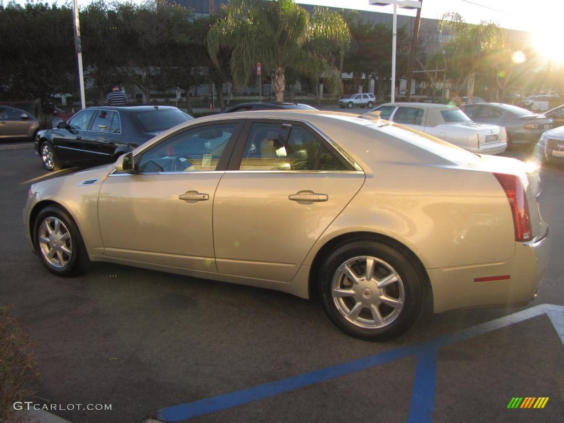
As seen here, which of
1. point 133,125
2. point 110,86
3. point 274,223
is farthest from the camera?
point 110,86

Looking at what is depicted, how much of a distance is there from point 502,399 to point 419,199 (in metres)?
1.32

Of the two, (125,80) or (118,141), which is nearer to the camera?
(118,141)

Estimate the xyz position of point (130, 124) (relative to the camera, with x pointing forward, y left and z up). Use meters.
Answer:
(8.70, 2.78, 1.60)

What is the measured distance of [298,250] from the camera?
11.7ft

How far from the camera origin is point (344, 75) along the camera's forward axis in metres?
71.9

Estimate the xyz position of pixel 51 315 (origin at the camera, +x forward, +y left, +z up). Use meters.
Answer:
(3.96, 1.92, -0.87)

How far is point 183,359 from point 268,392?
0.71 m

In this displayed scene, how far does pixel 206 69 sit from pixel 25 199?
82.1 ft

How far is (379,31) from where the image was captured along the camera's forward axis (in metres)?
51.3

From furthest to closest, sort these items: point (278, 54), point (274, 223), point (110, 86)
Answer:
point (110, 86)
point (278, 54)
point (274, 223)

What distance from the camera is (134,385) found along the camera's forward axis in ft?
9.84

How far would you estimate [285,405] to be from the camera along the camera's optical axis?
9.17 feet

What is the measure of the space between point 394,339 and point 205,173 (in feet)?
6.49

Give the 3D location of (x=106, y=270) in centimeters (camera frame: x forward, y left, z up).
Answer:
(503, 186, -62)

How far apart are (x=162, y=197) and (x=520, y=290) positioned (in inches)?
111

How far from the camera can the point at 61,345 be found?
3488 millimetres

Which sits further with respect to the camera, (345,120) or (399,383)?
(345,120)

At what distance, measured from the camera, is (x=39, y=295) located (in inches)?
172

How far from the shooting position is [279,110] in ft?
13.5

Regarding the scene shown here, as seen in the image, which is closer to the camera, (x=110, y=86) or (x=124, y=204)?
(x=124, y=204)

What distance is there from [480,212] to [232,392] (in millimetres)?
1953

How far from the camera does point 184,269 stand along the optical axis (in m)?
4.12
